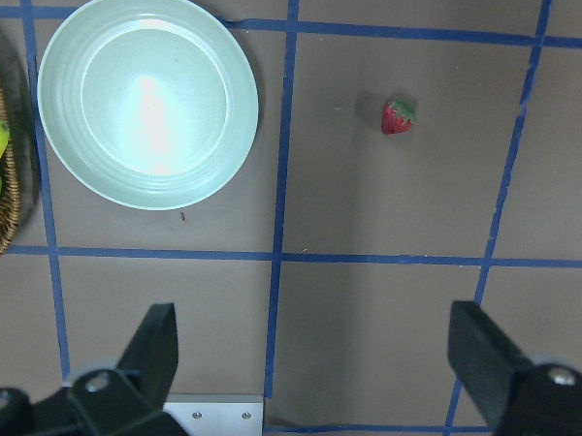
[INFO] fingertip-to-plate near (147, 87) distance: 0.329 m.
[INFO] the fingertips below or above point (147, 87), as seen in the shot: Below.
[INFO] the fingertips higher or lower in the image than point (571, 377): Higher.
